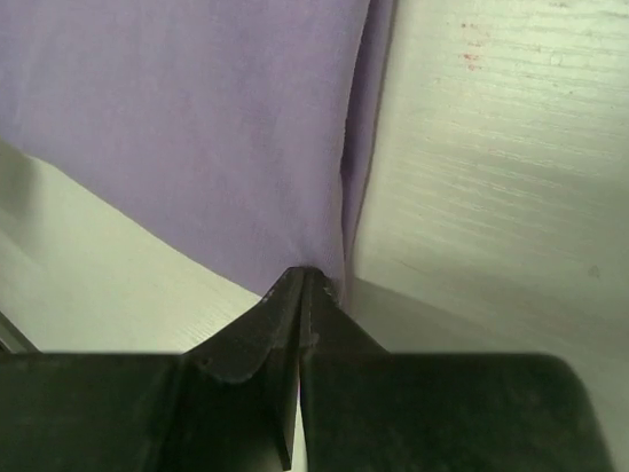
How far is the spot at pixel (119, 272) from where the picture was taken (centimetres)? 24.7cm
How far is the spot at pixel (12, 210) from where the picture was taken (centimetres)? 32.6cm
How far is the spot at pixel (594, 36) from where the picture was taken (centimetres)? 8.7cm
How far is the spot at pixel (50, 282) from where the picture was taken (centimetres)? 31.9cm
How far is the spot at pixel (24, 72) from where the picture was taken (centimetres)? 23.2cm
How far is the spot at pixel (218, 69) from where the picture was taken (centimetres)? 15.0cm
